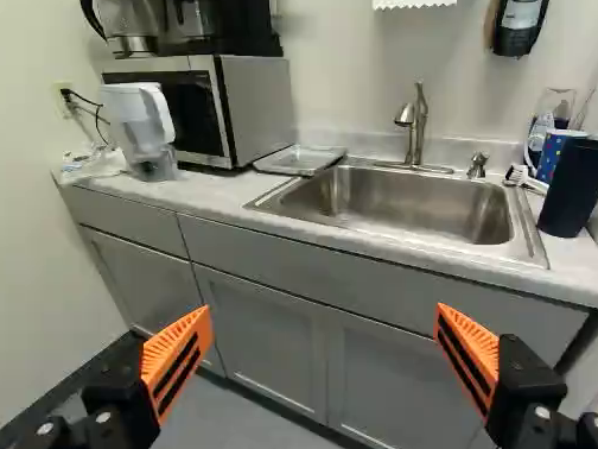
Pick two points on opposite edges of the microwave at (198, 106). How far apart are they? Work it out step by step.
Physical size ≈ 28.1 cm
Edge pixels: (198, 55), (198, 163)
Size in pixels = 163 − 55 = 108 px
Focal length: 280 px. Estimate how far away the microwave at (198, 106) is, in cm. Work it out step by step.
Distance = focal length × physical size / size in pixels = 280 × 28.1 / 108 = 72.9 cm
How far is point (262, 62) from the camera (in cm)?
82.5
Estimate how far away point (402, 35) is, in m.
0.826
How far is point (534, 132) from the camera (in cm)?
76.7
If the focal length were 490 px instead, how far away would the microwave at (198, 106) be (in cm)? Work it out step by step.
Distance = focal length × physical size / size in pixels = 490 × 28.1 / 108 = 127.5 cm
